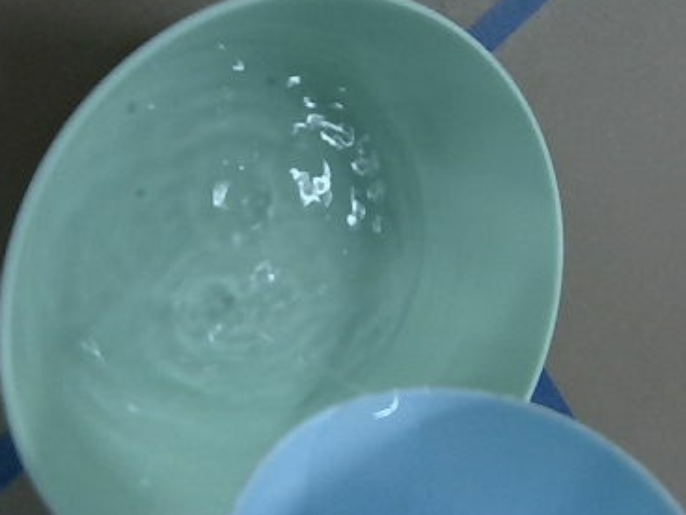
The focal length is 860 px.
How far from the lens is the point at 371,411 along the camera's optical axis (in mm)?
144

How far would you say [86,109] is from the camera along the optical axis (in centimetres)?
13.7

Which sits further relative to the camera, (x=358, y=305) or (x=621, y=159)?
(x=621, y=159)

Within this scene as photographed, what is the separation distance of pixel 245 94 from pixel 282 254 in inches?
1.58

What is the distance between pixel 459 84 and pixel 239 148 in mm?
51

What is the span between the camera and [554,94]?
0.242 meters

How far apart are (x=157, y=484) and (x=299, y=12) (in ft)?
0.338

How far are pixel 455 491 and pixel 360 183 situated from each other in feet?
0.269

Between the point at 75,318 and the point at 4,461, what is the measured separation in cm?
3.6

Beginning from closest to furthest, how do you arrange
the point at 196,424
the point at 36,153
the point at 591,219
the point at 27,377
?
1. the point at 27,377
2. the point at 36,153
3. the point at 196,424
4. the point at 591,219

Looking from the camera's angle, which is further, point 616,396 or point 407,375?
point 616,396

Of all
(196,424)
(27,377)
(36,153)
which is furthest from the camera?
(196,424)

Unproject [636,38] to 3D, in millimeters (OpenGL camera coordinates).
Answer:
(88, 66, -252)

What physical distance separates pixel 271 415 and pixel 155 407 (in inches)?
1.12

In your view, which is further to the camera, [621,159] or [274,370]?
[621,159]

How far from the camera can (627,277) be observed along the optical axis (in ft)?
0.891

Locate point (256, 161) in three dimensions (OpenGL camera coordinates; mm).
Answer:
(-20, 22, -196)

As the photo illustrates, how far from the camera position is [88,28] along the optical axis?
17.8 cm

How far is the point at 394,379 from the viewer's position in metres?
0.217

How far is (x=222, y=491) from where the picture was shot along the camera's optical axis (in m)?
0.197

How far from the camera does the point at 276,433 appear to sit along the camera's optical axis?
211 mm

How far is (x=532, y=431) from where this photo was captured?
0.508 feet

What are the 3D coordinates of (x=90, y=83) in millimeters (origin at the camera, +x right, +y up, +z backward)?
(-53, 37, -181)
